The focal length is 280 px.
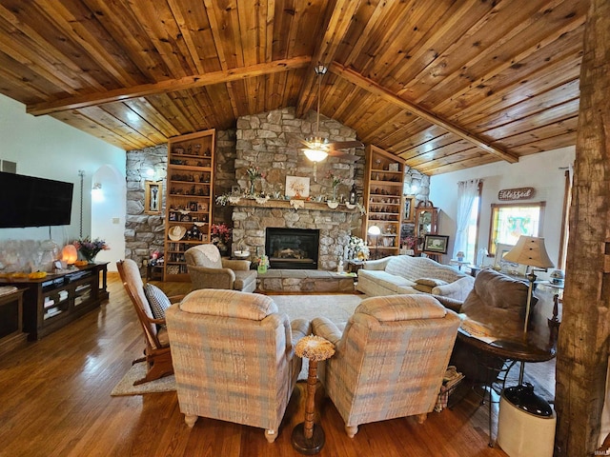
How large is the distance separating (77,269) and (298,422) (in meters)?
3.46

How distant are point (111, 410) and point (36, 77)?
343 centimetres

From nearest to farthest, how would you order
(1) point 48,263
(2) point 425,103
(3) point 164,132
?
(1) point 48,263 → (2) point 425,103 → (3) point 164,132

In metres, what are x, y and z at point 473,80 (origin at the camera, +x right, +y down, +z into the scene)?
(2.10, -1.85, 3.51)

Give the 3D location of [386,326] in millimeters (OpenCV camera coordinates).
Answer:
(459, 550, 1584)

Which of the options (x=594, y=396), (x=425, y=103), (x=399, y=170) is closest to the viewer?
(x=594, y=396)

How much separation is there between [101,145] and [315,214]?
4.28 meters

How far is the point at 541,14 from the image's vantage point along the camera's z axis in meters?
2.46

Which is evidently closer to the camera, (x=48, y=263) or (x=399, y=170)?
(x=48, y=263)

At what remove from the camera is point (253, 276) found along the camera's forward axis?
16.1ft

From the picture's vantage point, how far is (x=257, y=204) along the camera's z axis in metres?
5.76

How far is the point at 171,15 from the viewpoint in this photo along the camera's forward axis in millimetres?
2619

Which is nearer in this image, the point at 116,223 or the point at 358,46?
the point at 358,46

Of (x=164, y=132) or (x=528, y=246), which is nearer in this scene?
(x=528, y=246)

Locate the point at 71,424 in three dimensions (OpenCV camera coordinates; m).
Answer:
(-1.56, 1.31, 1.88)

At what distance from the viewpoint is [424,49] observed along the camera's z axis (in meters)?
3.24

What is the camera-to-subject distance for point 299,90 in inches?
205

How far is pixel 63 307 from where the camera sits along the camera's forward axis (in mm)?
3430

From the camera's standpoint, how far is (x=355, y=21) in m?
3.14

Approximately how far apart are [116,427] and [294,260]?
459 centimetres

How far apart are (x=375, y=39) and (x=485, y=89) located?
155 cm

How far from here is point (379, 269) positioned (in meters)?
5.64

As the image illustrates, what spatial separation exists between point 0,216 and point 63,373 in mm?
2060
